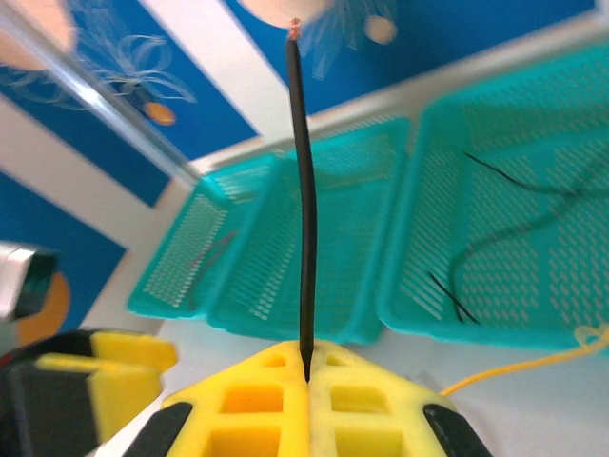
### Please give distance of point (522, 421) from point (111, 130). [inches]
about 34.3 inches

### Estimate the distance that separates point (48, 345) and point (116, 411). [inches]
about 3.6 inches

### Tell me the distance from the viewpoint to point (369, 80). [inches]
about 22.6 inches

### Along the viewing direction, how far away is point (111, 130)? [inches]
about 31.9 inches

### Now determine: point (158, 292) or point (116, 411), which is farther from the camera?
point (158, 292)

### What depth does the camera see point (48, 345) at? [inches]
about 9.6 inches

